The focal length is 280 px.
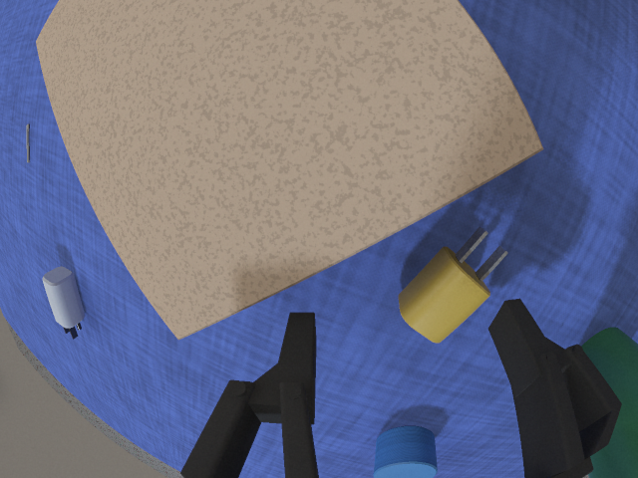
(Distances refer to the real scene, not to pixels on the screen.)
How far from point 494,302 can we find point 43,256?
352 mm

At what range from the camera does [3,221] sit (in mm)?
192

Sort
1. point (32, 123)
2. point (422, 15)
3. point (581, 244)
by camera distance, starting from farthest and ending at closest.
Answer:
point (32, 123) → point (581, 244) → point (422, 15)

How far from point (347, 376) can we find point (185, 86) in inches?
5.96

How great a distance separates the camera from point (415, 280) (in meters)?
0.110

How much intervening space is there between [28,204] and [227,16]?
27.4cm

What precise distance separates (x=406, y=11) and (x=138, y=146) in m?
0.079

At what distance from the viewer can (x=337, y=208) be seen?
64mm

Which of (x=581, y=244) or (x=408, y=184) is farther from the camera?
(x=581, y=244)

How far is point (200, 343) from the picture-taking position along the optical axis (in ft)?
0.518

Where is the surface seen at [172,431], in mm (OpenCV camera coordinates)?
(-153, 202, 222)

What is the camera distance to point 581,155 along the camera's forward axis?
0.275ft

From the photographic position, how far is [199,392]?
0.587 ft

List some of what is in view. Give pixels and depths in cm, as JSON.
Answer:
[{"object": "plug", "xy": [448, 290], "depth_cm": 9.2}, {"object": "box", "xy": [271, 133], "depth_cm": 6.1}, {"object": "cylinder", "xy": [406, 453], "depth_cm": 13.0}]

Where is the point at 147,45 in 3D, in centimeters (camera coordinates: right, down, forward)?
(-4.9, -5.6, 5.8)

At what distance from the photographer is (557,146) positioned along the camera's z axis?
0.086 metres

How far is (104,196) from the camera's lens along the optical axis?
0.077 m

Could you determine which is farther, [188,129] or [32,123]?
[32,123]
